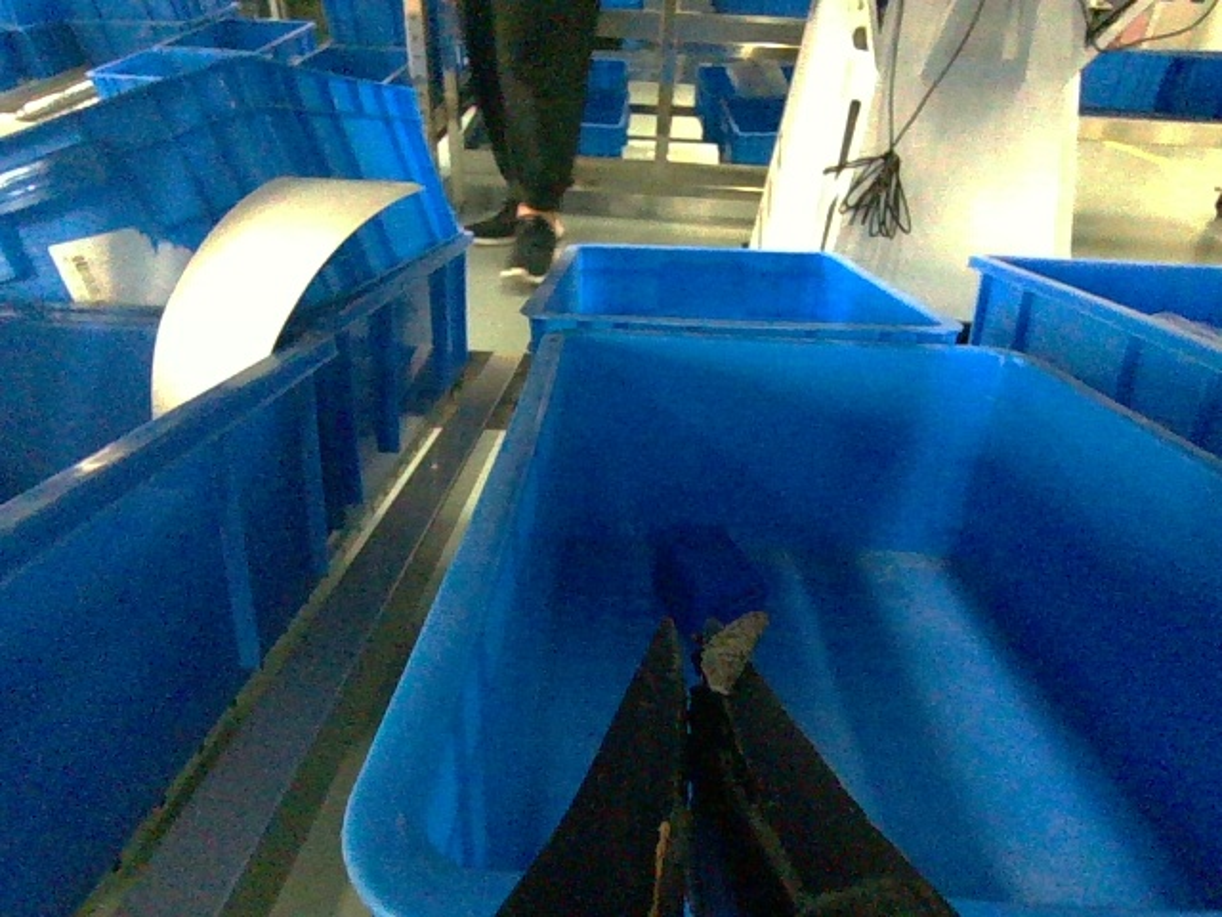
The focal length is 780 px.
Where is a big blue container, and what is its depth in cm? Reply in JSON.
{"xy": [707, 291], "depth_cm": 95.5}
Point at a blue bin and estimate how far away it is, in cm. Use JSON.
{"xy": [986, 553], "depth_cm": 52.7}
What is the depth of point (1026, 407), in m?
0.482
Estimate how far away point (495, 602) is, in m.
0.232
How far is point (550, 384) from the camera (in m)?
0.408
